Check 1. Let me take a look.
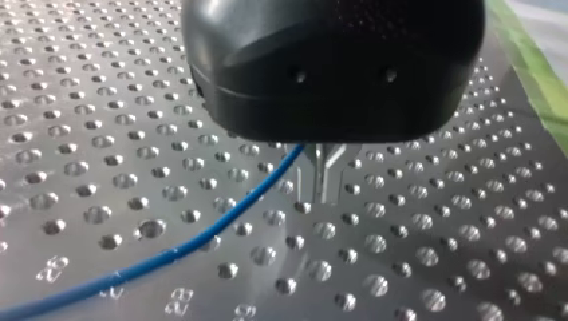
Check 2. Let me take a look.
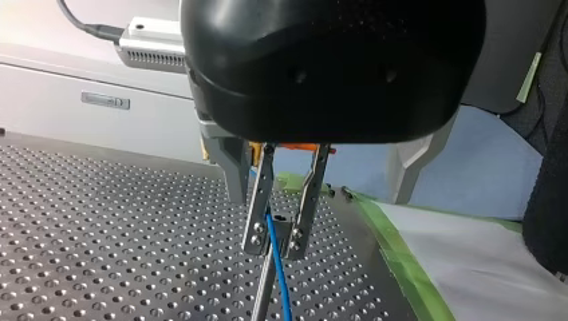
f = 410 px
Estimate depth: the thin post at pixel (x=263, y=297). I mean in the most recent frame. 8.2 inches
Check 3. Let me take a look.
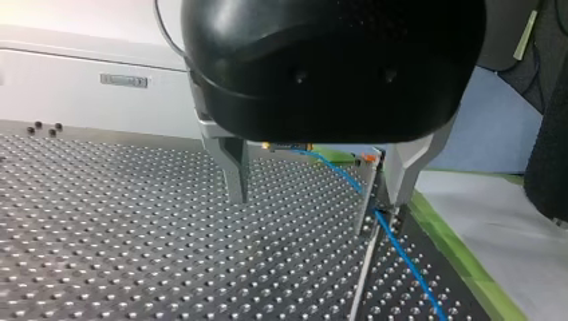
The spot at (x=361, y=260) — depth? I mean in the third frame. 17.5 inches
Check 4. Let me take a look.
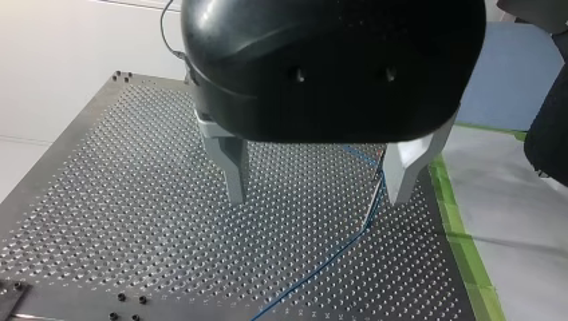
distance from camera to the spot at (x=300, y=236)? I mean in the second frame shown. 7.8 inches
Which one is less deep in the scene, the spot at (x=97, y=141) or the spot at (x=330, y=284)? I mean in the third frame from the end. The spot at (x=330, y=284)
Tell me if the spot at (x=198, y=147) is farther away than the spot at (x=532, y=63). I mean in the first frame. Nope
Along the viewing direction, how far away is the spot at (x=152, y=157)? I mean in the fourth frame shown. 32.7 inches
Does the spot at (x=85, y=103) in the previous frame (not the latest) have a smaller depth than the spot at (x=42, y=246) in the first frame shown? Nope
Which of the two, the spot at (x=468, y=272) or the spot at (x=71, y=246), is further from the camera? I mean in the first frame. The spot at (x=468, y=272)
